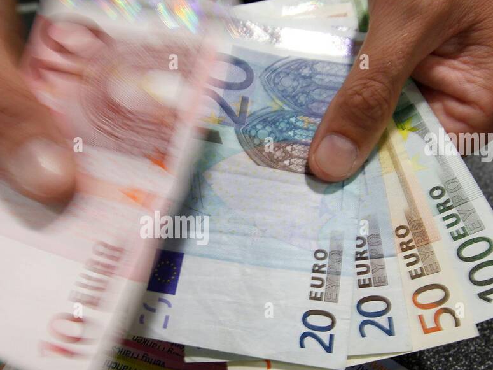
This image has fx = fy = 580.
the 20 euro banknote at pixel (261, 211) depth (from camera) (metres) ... 0.20
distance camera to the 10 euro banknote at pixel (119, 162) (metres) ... 0.18
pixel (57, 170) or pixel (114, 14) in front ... pixel (57, 170)
